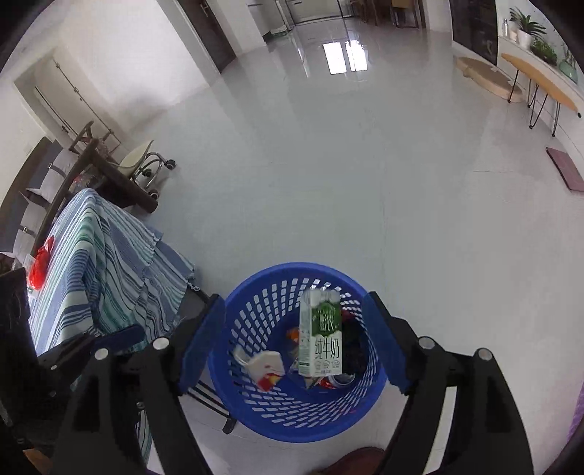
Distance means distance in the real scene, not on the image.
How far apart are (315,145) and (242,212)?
0.401 m

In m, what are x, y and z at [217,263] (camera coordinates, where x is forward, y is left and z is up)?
(0.715, 0.247, -0.068)

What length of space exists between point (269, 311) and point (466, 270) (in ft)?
1.673

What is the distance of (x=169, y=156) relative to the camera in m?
1.263

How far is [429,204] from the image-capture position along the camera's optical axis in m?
0.579

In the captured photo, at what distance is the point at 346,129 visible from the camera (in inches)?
33.32

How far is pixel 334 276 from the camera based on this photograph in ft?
0.981

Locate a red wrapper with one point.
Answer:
[40,265]

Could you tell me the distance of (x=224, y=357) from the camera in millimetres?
306

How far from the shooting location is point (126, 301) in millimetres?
265

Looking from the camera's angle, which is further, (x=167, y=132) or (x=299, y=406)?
(x=167, y=132)

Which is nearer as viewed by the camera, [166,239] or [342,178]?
[342,178]

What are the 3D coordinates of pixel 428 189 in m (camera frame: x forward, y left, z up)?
(0.601, -0.433, 0.170)

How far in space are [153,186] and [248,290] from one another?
3.863ft

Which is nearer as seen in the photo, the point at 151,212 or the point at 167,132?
the point at 151,212

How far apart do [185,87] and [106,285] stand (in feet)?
8.292

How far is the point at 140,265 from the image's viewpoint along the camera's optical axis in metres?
0.353

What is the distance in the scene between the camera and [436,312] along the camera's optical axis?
0.445 m

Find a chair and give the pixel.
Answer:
(141,170)
